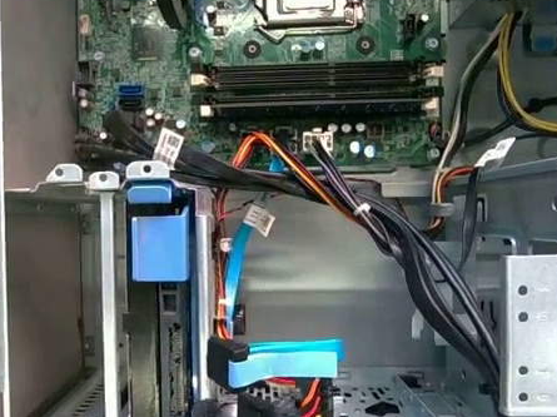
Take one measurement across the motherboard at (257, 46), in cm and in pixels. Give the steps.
Actual size ≈ 24.4 cm
Edge pixels: (79, 46), (442, 46)
Apparent size = 442 - 79 = 363 px
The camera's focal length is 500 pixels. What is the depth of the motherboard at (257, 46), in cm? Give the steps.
Distance = focal length * actual size / apparent size = 500 * 24.4 / 363 = 33.6 cm
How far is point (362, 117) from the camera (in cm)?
32.6
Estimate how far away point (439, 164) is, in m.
0.316
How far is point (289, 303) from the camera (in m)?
0.352
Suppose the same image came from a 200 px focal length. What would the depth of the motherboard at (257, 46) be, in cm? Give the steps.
Distance = focal length * actual size / apparent size = 200 * 24.4 / 363 = 13.4 cm
